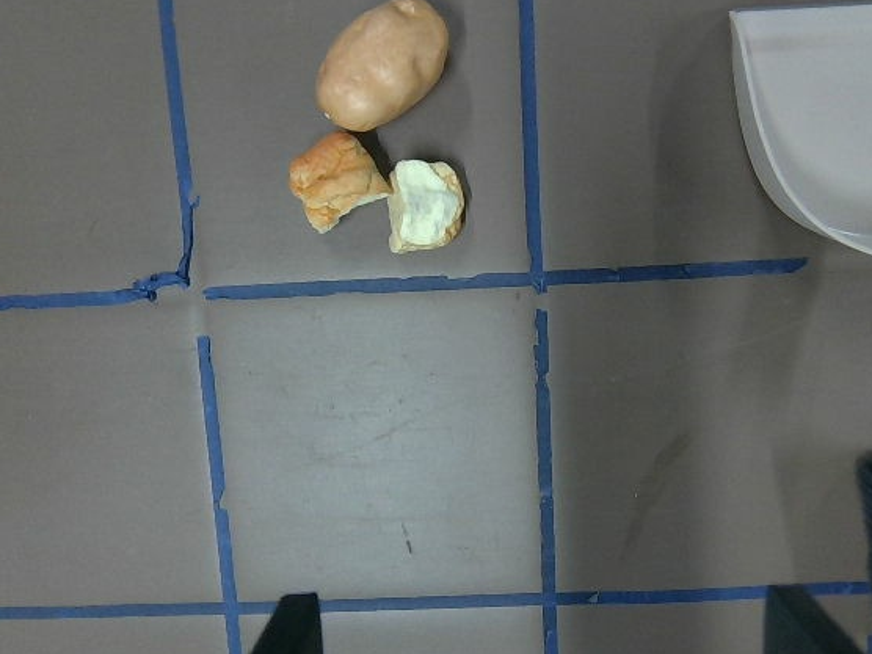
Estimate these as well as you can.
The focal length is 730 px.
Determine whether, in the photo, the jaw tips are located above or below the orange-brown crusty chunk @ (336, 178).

Below.

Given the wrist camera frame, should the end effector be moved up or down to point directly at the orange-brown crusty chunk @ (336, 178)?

up

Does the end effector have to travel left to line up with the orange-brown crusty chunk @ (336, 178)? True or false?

True.

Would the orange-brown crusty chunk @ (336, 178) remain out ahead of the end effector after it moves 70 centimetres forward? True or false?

False.

